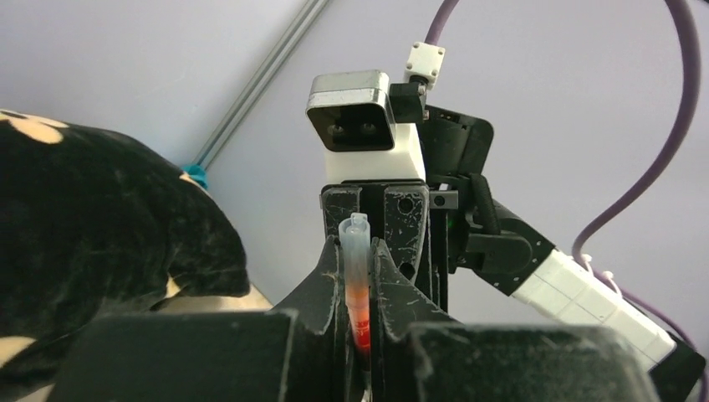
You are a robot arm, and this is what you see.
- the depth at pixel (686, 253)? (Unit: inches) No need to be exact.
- I'd estimate 24 in.
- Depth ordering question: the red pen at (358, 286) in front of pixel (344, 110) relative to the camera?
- yes
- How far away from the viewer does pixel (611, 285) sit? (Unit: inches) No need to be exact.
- It's 14 in away.
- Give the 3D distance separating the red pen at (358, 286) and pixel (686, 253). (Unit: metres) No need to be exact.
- It comes to 0.75 m.
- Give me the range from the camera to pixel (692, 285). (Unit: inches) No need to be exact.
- About 24 in from the camera.
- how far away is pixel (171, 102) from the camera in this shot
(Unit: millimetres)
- It's about 665 mm away.
